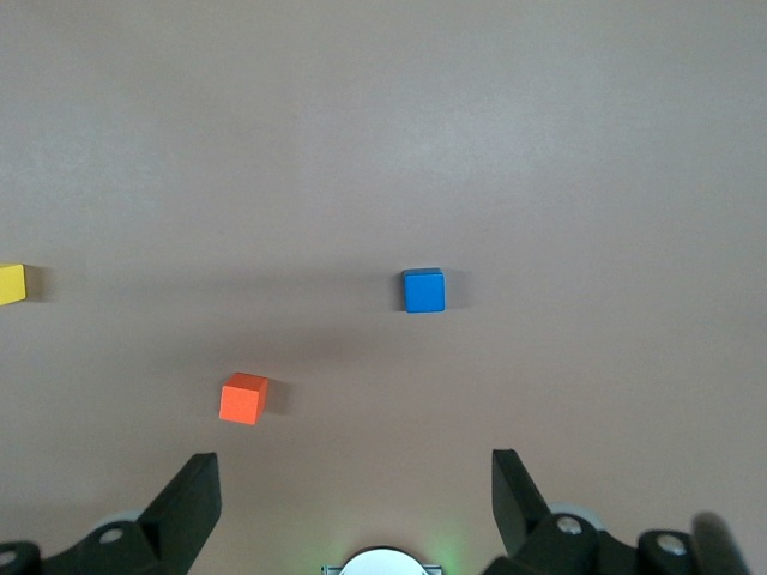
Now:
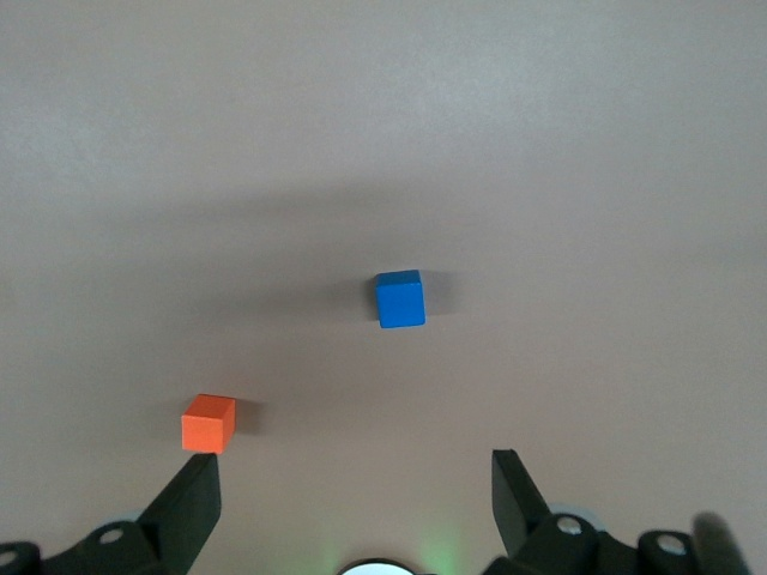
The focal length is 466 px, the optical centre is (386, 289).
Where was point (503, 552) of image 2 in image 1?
on the gripper
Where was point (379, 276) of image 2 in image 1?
[405, 271]
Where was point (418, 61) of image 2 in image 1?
[448, 94]
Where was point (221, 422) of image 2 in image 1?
[257, 394]
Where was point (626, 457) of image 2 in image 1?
[619, 452]
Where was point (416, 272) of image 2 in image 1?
[438, 269]
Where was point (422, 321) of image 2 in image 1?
[442, 308]
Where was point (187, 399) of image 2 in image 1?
[224, 377]
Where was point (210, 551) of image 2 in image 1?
[227, 532]
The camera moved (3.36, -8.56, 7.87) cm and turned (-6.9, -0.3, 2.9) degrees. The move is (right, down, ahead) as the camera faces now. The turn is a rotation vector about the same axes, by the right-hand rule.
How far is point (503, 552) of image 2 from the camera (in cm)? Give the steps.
In image 1: it moves with the camera, so can't triangulate
Depth: about 66.4 cm
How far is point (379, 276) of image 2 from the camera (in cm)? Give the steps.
In image 1: (405, 271)
Lens distortion: small
With the camera's turn undone = (405, 271) rotated by (6.9, 0.3, -2.9) degrees = (405, 213)
Disparity in y = 213 - 276 = -63 px
Pixels from centre = 213 - 289 = -76 px
Depth = (focal length * move down - pixels from centre * move ahead) / disparity = (466 * (-8.56) - (-76) * 7.87) / (-63) = (-3988.96 - (-598.12)) / (-63) = -3390.84 / (-63) = 53.8 cm
